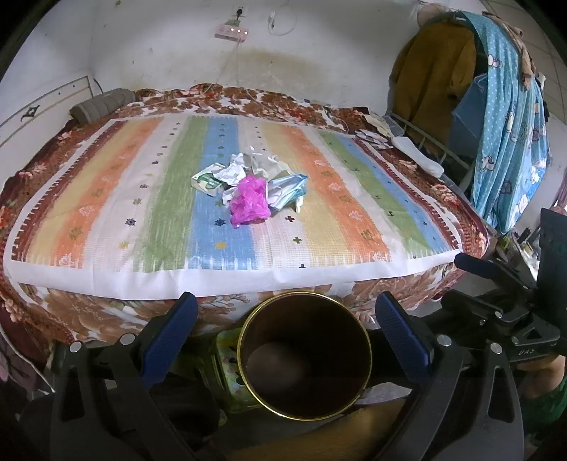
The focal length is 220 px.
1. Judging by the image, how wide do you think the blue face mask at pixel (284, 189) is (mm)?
52mm
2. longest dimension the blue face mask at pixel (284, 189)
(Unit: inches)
3.2in
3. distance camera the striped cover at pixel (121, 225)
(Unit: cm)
33.8cm
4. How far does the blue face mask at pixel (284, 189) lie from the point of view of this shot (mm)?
422mm
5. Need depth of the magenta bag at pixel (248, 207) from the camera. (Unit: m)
0.373m
